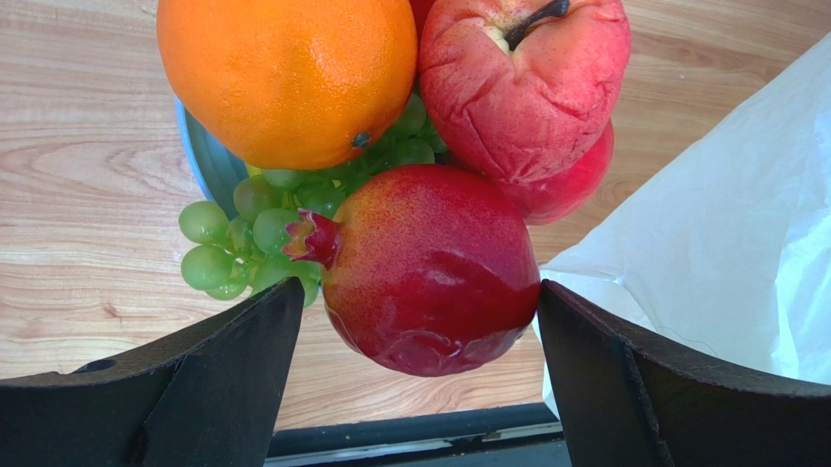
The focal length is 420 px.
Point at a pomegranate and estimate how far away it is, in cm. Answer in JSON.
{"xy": [430, 267], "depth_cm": 11.7}
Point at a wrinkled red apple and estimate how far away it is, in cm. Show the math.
Location: (526, 87)
Edge pixels: (422, 93), (618, 93)
Size in pixels = 618 − 422 = 196 px
Real size ≈ 5.6 cm
Depth = focal length × real size / size in pixels = 420 × 5.6 / 196 = 12.0 cm
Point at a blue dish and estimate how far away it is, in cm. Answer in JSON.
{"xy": [200, 156], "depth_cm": 18.9}
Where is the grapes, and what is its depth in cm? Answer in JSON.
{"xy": [229, 243], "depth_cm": 16.9}
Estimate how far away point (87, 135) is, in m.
0.198
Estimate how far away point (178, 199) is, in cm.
21.7
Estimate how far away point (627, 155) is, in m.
0.288
